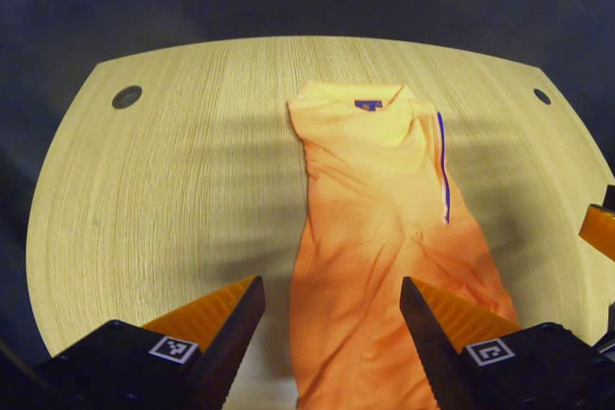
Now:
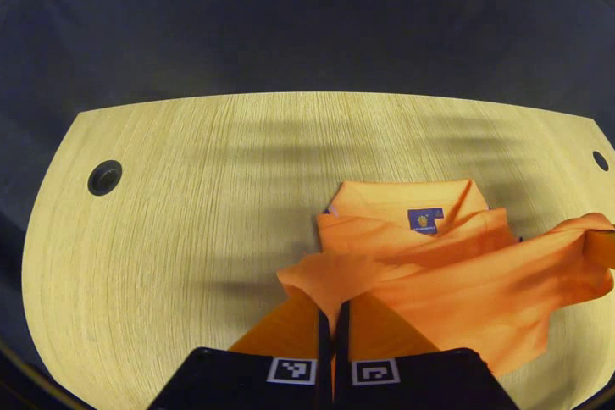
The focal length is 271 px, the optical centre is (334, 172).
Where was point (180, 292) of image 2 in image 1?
[185, 157]
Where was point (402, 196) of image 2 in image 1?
[350, 91]
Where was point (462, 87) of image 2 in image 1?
[403, 32]
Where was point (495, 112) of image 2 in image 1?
[434, 52]
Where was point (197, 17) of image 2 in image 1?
out of view
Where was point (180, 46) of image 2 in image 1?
[194, 3]
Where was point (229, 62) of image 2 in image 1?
[228, 14]
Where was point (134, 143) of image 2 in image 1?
[150, 73]
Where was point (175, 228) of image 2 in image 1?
[185, 119]
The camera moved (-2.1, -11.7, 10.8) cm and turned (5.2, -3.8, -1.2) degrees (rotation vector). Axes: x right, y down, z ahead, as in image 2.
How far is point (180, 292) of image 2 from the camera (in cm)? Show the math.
Same point in image 1: (185, 157)
Lens distortion: too large to triangulate
Depth by eye ≈ 18.9 cm
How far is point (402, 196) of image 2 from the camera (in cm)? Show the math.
Same point in image 1: (350, 91)
Lens distortion: too large to triangulate
Depth by eye ≈ 26.5 cm
